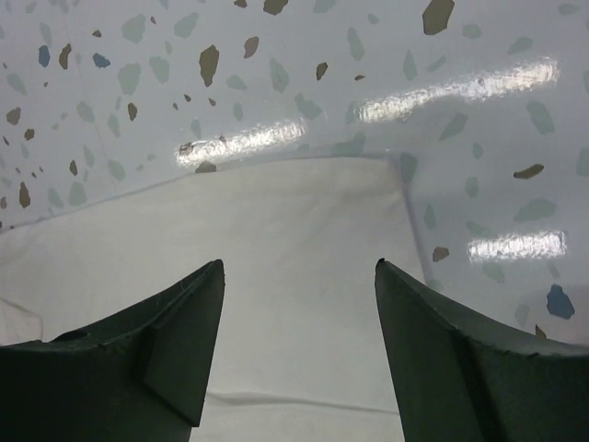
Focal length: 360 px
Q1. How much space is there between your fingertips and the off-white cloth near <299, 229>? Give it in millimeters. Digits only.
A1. 97

